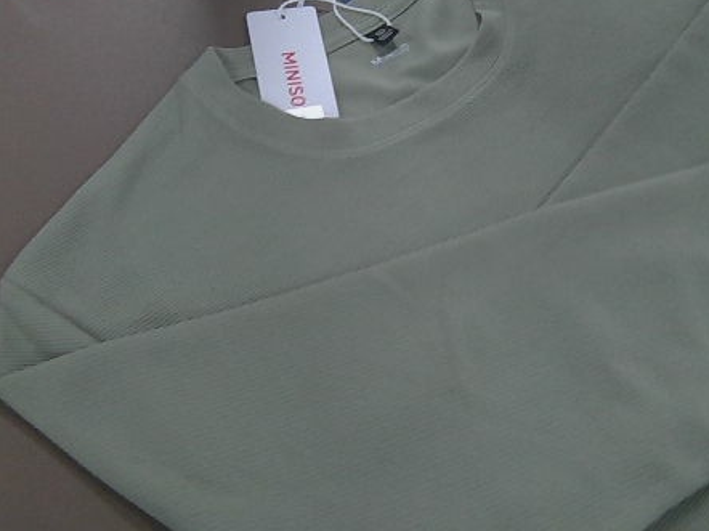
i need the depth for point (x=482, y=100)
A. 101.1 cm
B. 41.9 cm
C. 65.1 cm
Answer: B
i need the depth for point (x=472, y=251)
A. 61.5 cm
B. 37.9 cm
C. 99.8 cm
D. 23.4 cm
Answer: B
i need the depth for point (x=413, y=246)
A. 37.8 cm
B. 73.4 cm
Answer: A
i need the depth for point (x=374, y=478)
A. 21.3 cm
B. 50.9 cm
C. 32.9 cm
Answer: C
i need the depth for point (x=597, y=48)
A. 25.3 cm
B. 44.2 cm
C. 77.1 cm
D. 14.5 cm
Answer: B
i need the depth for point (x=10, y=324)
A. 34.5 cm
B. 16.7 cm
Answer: A
